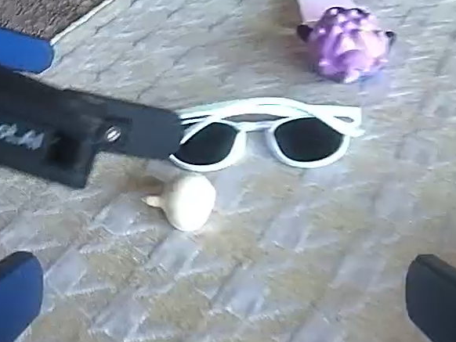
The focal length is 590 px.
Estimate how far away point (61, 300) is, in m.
0.279
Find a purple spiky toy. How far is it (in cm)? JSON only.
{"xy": [349, 50], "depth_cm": 35.9}
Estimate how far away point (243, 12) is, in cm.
46.7
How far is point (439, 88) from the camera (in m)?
0.374
